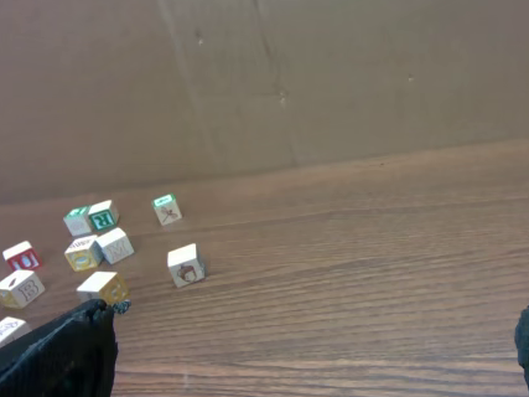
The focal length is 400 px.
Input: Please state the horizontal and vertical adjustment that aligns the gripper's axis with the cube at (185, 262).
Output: Left: 148mm, then down: 183mm
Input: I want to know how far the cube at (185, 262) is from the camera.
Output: 417mm
